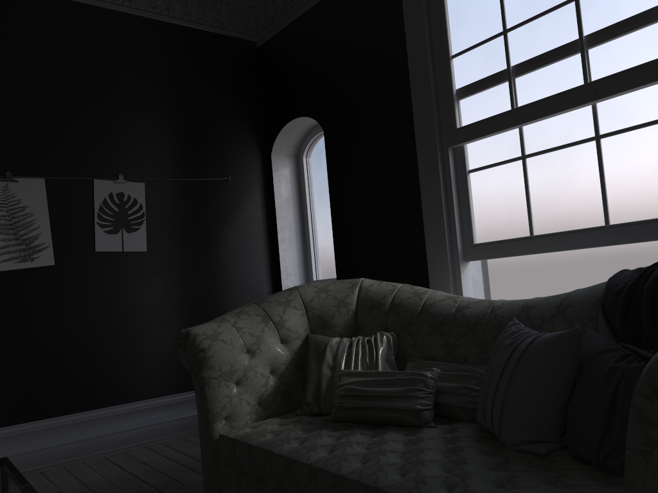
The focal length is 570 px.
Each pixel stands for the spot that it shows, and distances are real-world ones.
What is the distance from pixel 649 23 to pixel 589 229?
0.99m

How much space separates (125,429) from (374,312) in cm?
241

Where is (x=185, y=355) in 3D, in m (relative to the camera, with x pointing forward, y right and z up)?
(3.05, -0.77, -0.53)

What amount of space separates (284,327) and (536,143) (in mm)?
1737

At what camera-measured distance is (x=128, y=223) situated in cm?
458

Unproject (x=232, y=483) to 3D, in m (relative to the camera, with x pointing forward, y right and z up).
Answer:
(2.72, -0.46, -1.08)

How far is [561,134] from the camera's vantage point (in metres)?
3.04

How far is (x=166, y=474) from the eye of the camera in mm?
3631

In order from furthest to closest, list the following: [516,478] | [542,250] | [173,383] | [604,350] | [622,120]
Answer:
[173,383] → [542,250] → [622,120] → [604,350] → [516,478]

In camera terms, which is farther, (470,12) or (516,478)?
(470,12)

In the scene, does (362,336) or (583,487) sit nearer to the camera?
(583,487)

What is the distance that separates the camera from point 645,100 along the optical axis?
2.71m

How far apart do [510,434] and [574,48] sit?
201cm

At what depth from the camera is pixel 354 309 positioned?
3.29 meters

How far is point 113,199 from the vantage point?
4524 millimetres

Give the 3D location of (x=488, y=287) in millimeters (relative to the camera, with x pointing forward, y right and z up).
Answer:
(3878, 1082, -200)

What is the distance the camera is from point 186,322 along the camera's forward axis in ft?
15.8

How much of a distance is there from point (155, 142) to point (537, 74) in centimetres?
311

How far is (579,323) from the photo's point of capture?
7.55 ft

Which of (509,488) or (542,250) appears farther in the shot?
(542,250)

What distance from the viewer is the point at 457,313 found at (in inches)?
114

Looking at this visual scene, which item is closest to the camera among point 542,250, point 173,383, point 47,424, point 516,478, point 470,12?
point 516,478

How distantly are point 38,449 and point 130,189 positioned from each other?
2.05 meters
